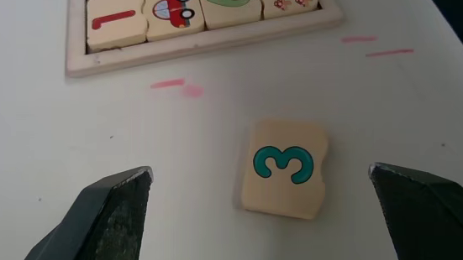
Assuming the axes x right, y down, z forward, what is the location of the number tile in centimeters relative to the camera?
1.9, 1.5, 11.7

